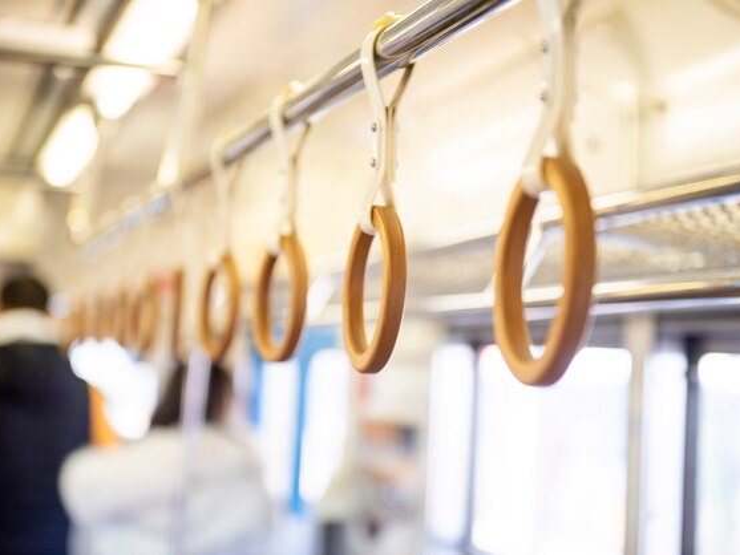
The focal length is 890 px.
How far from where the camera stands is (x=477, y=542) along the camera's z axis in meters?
3.05

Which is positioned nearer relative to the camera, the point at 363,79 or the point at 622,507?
the point at 363,79

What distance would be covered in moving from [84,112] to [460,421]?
1.79 m

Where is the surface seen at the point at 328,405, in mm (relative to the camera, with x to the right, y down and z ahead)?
(-200, 623, 4335)

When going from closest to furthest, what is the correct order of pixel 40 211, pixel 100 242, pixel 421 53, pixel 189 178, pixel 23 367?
1. pixel 421 53
2. pixel 189 178
3. pixel 23 367
4. pixel 100 242
5. pixel 40 211

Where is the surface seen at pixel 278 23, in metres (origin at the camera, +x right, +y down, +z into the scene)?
(-0.31, -0.86, 3.01)

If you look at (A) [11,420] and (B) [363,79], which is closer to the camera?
(B) [363,79]

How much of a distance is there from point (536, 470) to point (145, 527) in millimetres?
1218

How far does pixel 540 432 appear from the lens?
9.32ft

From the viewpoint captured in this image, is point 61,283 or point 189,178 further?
point 61,283

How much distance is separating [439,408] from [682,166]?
1.44m

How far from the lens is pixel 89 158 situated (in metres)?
4.10

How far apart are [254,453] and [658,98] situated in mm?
1520

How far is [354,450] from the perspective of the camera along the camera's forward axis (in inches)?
137

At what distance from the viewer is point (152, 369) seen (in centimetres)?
521

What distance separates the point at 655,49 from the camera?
2.07 meters

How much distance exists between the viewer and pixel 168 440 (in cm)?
256

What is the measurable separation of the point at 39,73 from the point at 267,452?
221 cm

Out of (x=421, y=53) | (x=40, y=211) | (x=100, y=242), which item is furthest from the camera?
(x=40, y=211)

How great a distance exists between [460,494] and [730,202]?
2.08 m

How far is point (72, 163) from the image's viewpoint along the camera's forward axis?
453cm

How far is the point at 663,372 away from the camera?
2.11 meters

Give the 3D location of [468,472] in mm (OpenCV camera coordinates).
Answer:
(343, 678, 3110)
